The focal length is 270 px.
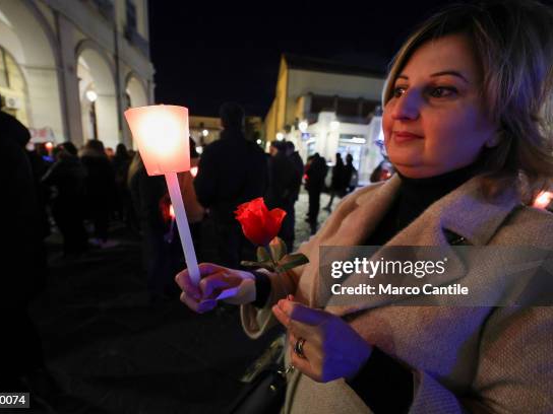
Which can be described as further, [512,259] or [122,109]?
[122,109]

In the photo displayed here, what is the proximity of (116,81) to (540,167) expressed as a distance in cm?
1550

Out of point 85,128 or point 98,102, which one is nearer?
point 98,102

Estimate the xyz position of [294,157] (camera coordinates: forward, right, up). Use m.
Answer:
(5.27, 0.33, 0.96)

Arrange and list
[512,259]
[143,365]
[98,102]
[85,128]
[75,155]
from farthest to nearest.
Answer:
1. [85,128]
2. [98,102]
3. [75,155]
4. [143,365]
5. [512,259]

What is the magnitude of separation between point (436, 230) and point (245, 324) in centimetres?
73

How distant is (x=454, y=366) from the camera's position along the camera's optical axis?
647mm

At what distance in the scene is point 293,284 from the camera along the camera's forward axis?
3.56 feet

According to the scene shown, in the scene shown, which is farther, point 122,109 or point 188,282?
point 122,109

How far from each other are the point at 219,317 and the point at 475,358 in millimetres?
2699

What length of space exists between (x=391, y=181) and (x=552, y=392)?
26.1 inches

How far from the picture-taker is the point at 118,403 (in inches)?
75.3

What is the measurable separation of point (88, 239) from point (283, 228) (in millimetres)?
3615

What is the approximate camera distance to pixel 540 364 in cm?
56

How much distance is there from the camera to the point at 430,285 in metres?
0.69

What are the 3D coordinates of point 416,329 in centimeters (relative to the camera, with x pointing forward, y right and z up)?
(64, 32, -28)

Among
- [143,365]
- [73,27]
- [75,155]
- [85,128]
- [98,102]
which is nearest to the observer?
[143,365]

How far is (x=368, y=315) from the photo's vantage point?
2.40 feet

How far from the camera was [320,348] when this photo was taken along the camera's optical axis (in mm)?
566

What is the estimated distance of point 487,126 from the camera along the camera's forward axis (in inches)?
28.3

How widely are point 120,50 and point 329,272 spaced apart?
16.6m

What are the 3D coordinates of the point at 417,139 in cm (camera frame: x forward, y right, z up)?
(75, 38, 18)

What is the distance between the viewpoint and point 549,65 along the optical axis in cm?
70
